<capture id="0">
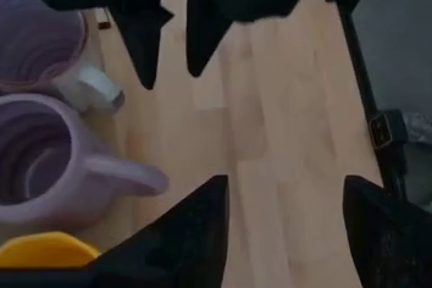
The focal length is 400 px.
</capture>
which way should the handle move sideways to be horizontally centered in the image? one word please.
right
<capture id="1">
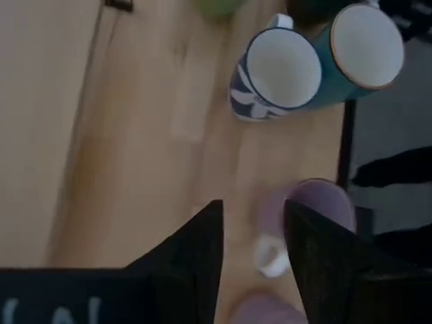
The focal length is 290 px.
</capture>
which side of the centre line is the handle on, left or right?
right
